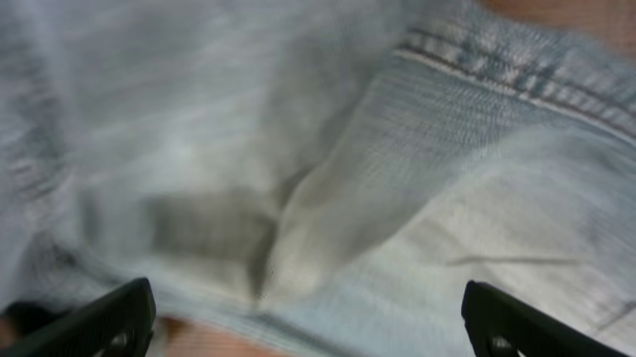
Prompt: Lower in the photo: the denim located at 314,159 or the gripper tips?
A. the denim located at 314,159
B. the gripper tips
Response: B

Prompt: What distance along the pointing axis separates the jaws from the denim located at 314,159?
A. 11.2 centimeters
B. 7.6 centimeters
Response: B

